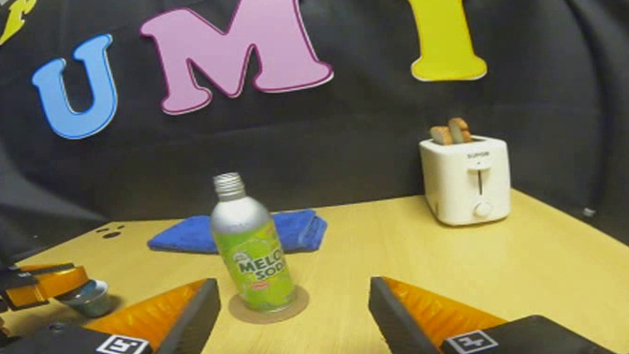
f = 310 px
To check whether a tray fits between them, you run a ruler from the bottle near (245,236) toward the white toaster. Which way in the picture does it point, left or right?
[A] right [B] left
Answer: [A] right
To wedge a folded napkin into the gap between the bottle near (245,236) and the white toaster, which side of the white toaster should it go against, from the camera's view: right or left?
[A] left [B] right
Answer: [A] left
